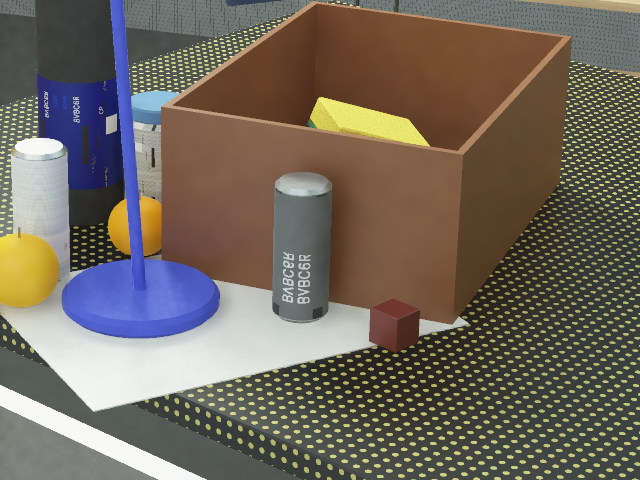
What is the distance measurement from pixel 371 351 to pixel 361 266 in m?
0.10

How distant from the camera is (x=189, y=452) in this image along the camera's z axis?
3.13m

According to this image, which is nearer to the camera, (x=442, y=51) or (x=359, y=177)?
(x=359, y=177)

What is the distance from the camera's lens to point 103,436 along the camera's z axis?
126.3 cm

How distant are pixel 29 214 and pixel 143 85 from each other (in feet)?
2.03

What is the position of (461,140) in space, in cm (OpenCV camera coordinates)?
(15.9, -11.2, 215.7)

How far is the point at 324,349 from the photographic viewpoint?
174.1cm

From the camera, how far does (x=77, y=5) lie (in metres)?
1.90

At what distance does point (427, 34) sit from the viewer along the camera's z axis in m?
2.13

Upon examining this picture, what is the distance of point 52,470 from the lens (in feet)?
4.21

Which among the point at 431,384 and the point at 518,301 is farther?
the point at 518,301

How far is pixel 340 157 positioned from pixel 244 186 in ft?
0.35

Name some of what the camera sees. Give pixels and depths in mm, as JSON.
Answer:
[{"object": "can", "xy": [301, 247], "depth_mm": 1754}]

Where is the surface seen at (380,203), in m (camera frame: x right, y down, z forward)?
(0.056, -0.034, 1.777)

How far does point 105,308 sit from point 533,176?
0.51 m

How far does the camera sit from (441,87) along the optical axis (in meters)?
2.14

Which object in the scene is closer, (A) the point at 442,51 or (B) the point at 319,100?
(B) the point at 319,100

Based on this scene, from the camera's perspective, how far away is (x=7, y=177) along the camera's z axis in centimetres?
210.9
